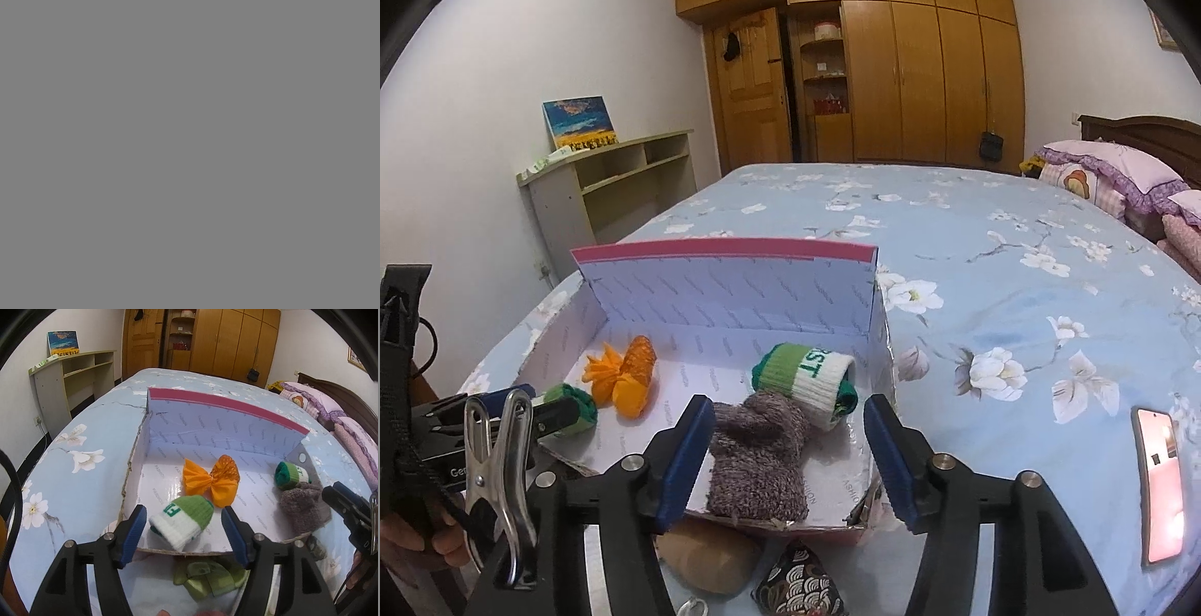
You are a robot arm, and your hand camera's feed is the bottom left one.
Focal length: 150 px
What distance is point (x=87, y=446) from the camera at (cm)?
~21.0 centimetres
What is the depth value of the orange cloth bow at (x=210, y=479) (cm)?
~16.2 centimetres
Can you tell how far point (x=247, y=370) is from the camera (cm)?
~209.3 centimetres
